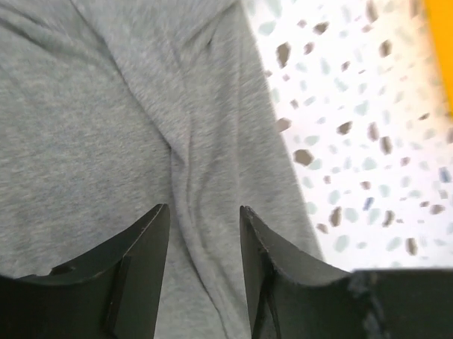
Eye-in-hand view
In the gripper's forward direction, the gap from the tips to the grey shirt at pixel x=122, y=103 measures 0.098 metres.
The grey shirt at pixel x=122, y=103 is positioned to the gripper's left.
